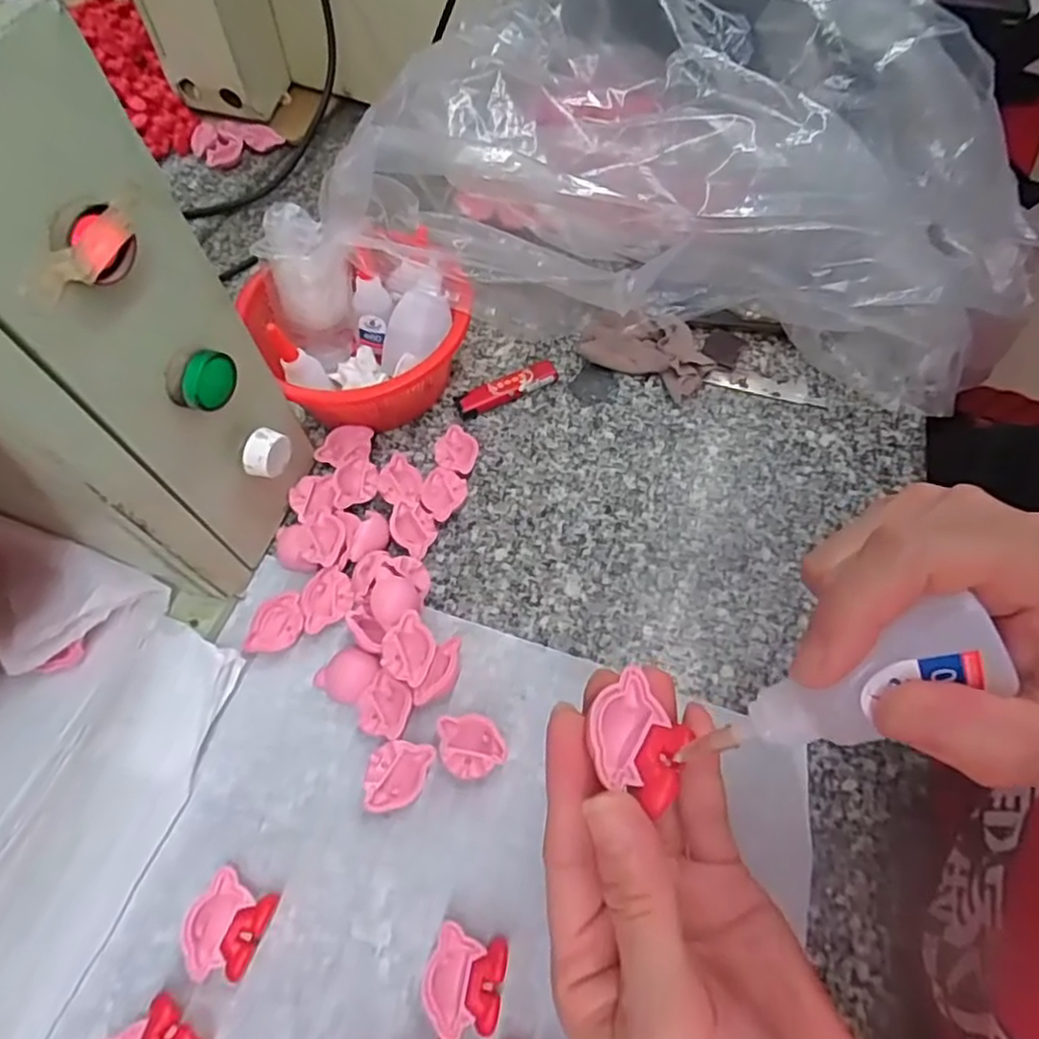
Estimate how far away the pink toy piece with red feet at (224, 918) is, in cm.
29.6
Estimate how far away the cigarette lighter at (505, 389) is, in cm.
47.6
